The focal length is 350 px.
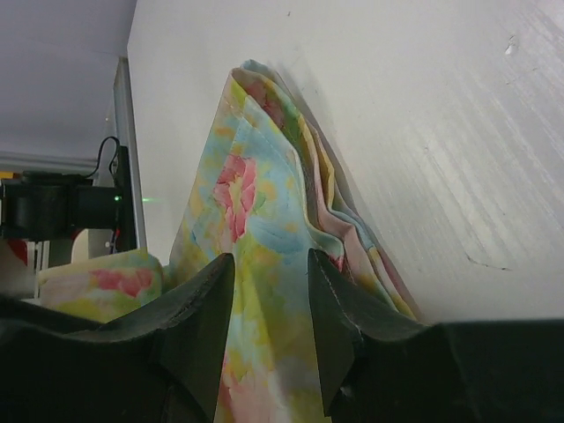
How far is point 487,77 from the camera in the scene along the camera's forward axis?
0.091 m

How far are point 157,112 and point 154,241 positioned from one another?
138 millimetres

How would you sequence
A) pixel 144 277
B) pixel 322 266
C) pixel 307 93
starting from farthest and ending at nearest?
pixel 144 277, pixel 307 93, pixel 322 266

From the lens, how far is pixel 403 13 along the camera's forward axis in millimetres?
112

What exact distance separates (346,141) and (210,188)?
100 millimetres

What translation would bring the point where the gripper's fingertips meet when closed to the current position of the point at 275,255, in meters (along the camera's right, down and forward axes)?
(0.001, -0.001, 0.008)

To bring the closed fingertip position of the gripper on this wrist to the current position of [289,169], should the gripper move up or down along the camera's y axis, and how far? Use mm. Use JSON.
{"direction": "up", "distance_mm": 38}

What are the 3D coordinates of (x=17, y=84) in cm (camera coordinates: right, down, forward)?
(-47.8, -23.3, 61.8)

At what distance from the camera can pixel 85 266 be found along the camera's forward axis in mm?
187

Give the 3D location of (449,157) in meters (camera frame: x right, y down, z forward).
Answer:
(0.048, -0.016, 0.099)

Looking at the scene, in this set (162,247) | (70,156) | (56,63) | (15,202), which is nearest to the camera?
(162,247)

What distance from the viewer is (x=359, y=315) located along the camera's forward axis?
8.0cm

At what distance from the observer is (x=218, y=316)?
0.108 metres

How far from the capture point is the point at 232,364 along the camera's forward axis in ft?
0.573

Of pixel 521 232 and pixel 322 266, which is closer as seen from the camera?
pixel 521 232

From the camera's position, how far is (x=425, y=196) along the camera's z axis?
0.346ft

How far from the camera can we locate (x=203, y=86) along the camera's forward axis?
0.258 meters

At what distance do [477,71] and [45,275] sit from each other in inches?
8.13

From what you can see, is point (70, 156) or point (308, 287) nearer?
point (308, 287)

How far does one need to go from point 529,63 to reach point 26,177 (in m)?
0.514

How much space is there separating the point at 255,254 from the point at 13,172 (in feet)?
2.536

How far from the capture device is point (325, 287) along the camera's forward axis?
0.104 metres

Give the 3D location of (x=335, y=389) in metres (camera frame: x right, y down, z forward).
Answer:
(0.011, 0.039, 0.076)

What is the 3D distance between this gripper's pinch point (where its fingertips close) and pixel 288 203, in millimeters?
25

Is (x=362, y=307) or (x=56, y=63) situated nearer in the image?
(x=362, y=307)

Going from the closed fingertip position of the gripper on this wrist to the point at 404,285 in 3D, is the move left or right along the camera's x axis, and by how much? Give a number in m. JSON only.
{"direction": "right", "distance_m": 0.044}

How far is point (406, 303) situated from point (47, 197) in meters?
0.462
